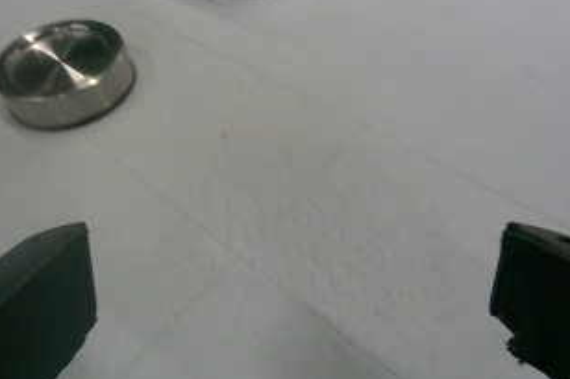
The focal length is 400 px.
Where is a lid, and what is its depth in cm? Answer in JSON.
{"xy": [63, 73], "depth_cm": 21.2}
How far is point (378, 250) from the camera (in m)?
0.163
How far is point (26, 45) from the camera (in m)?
0.224
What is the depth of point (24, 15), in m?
0.278
